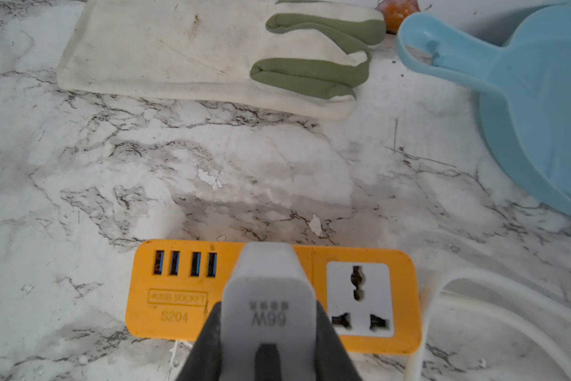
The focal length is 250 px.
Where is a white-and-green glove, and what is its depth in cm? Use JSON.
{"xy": [173, 47], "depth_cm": 20.4}
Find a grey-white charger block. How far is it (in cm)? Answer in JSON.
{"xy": [268, 286], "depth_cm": 7.4}
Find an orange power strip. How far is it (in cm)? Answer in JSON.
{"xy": [173, 302], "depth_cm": 13.4}
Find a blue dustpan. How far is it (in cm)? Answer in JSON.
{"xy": [532, 112], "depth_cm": 17.7}
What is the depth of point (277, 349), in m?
0.071
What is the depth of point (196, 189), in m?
0.182
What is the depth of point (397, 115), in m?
0.188
